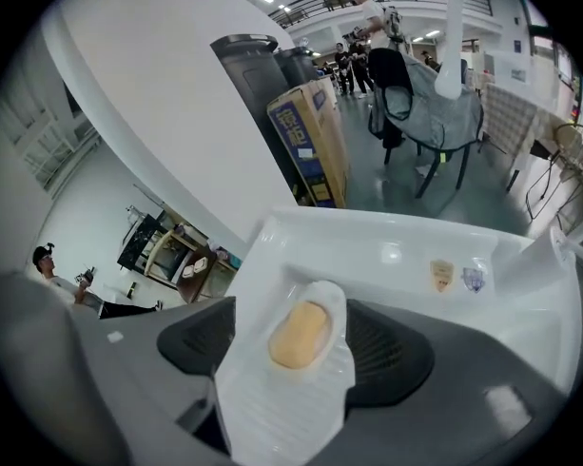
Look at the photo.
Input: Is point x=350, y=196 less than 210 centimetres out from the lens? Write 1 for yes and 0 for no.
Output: 1
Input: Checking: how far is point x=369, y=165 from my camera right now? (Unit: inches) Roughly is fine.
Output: 40
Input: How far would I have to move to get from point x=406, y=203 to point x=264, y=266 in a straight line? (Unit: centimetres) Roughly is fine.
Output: 92
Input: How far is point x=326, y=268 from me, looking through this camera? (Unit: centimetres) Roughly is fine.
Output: 22
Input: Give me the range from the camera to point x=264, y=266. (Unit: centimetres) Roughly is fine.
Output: 26
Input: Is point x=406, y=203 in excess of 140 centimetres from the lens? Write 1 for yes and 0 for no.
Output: 0
